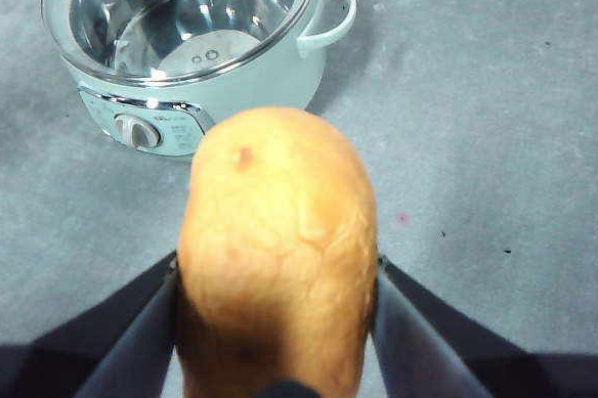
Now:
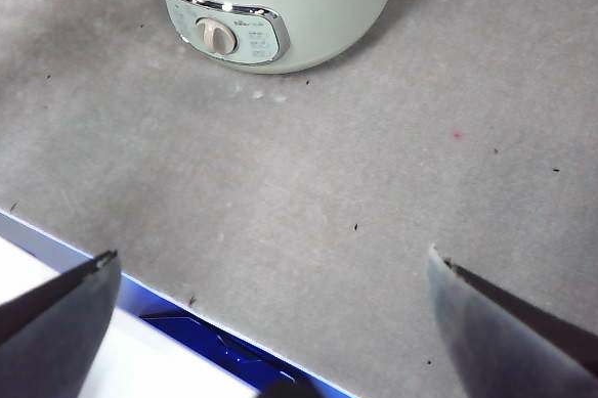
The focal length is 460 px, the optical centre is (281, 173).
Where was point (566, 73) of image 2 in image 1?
[507, 146]
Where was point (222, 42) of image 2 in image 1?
[144, 136]
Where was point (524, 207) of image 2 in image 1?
[479, 295]
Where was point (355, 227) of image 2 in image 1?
hidden
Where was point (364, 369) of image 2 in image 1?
out of view
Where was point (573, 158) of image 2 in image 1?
[524, 237]
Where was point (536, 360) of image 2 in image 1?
on the gripper
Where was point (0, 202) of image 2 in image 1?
out of view
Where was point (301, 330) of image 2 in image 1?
out of view
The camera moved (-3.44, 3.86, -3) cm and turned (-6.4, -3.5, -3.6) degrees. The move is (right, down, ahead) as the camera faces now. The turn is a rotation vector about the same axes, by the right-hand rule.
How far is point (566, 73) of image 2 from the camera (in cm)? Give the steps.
Match in image 1: (507, 146)
Lens distortion: small
Without the rotation = (507, 146) rotated by (6.4, 3.5, 3.6) degrees = (549, 108)
Parallax in y = 108 − 73 = 35 px
Pixels from centre = 108 − 173 = -65 px
Depth = (focal length × move down − pixels from centre × move ahead) / parallax = (460 × 3.86 − (-65) × (-3)) / 35 = (1775.6 − 195) / 35 = 1580.6 / 35 = 45.2 cm
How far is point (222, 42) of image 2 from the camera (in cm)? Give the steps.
Match in image 1: (144, 136)
Lens distortion: small
Without the rotation = (144, 136) rotated by (6.4, 3.5, 3.6) degrees = (176, 77)
Parallax in x = 176 − 222 = -46 px
Pixels from centre = 176 − 281 = -105 px
Depth = (focal length × move right − pixels from centre × move ahead) / parallax = (460 × (-3.44) − (-105) × (-3)) / (-46) = (-1582.4 − 315) / (-46) = -1897.4 / (-46) = 41.2 cm
